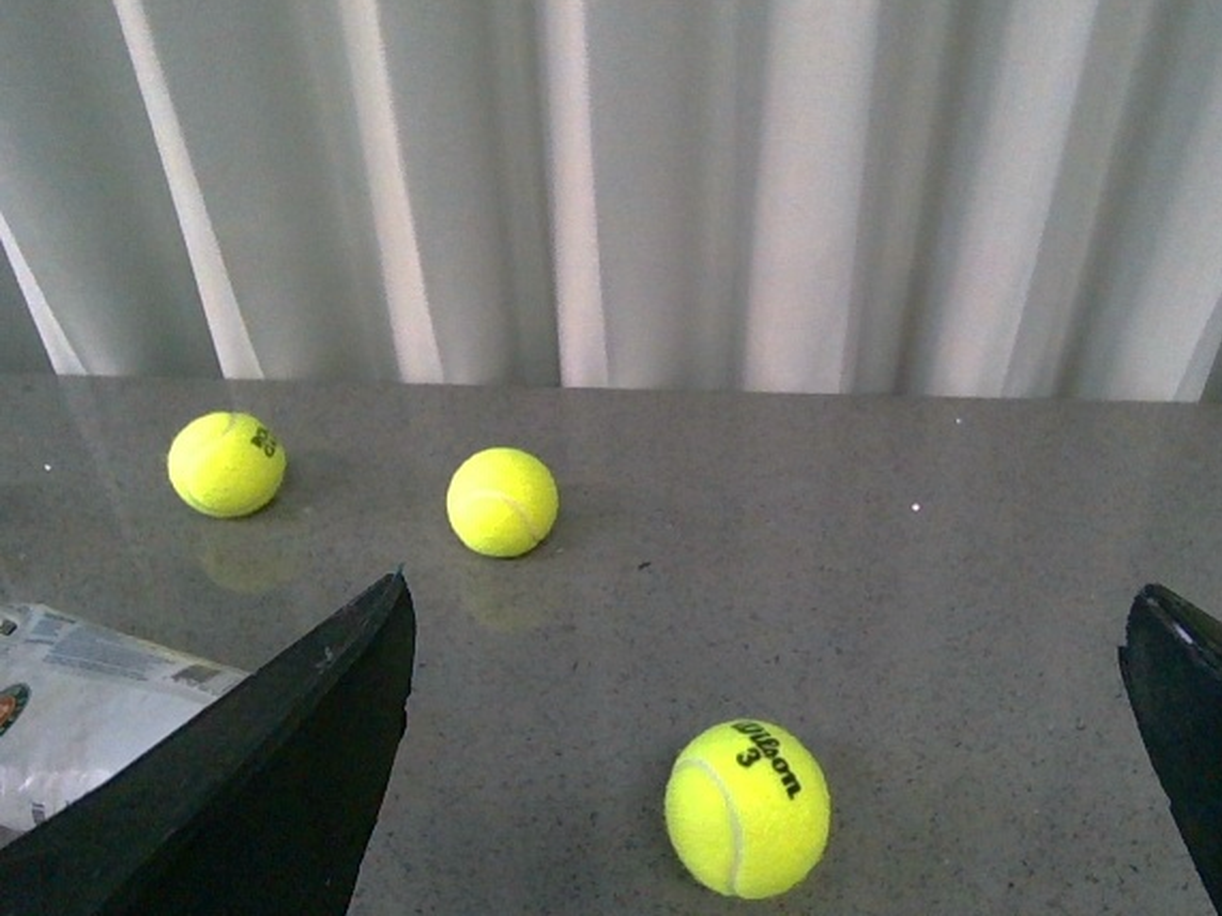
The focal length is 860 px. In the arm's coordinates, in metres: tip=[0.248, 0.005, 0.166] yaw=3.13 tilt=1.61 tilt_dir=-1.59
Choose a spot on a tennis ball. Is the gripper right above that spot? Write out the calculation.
Tennis ball: pixel (750, 807)
Where the gripper would land: below the image
Gap right in the image ≈ 0.012 m
Gap up in the image ≈ 0.138 m
Image right, in the arm's axes = (cos(yaw), sin(yaw)) = (cos(3.13), sin(3.13)) = (-1.000, 0.012)
Image up, in the arm's axes = (-sin(yaw), cos(yaw)) = (-0.012, -1.000)
Move = gap right × image right + gap up × image up = 0.012 × (-1.000, 0.012) + 0.138 × (-0.012, -1.000) = (-0.014, -0.138) m
Goal = tip + move = (0.248, 0.005) + (-0.014, -0.138) = (0.234, -0.133) m
Distance to move = √((-0.014)² + (-0.138)²) = 0.139 m
Lined up (within 0.02 m)? 0.139 ≥ 0.02, so no
